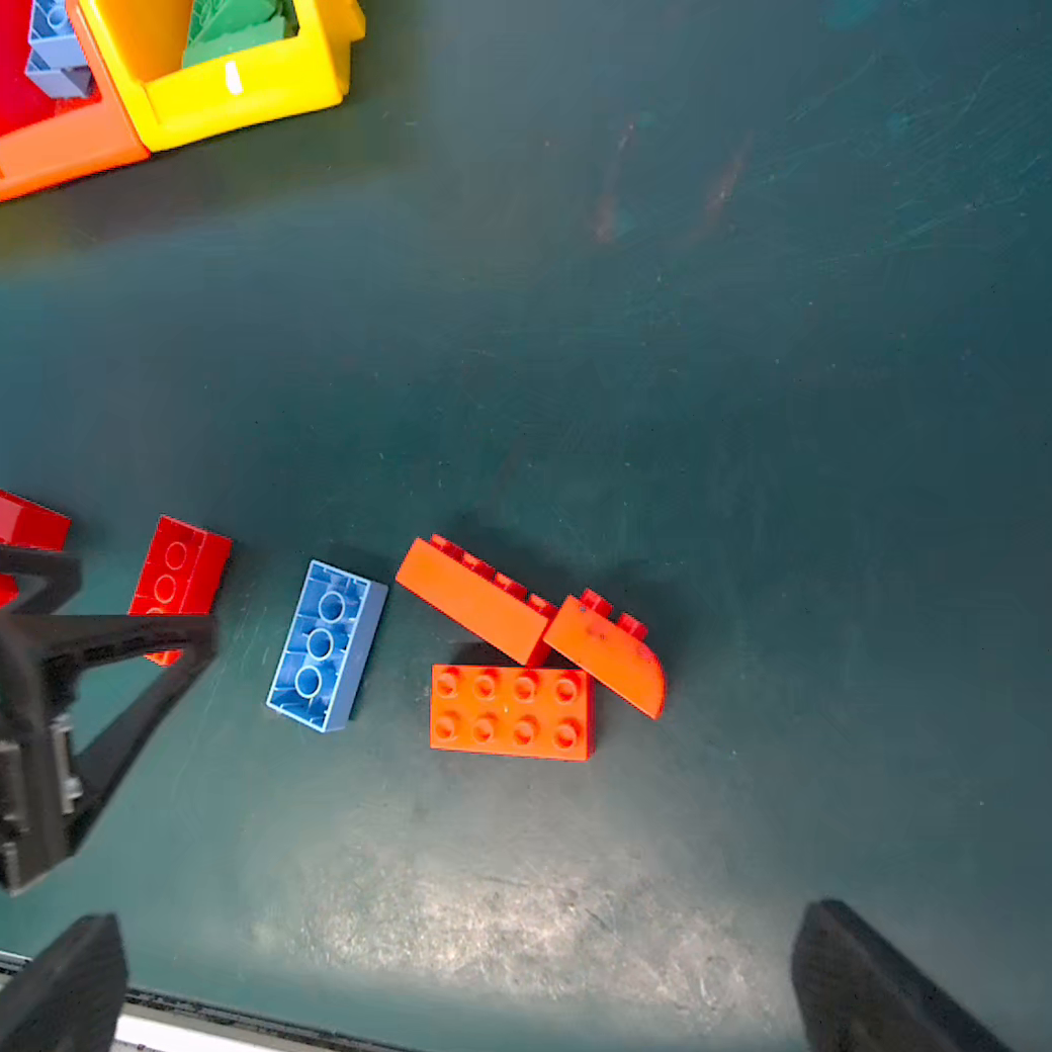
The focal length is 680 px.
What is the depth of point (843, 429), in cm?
25.7
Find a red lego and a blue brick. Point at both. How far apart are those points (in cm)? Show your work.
Red lego: at (183, 566), depth ≈ 33.2 cm
Blue brick: at (319, 676), depth ≈ 29.8 cm
Difference in the image plane ≈ 8.4 cm
Depth difference = 33.2 − 29.8 = 3.4 cm
Straight-line distance = √(difference in the image plane² + depth difference²) = √(8.4² + 3.4²) = 9.1 cm
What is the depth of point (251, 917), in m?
0.314
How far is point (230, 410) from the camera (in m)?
0.357
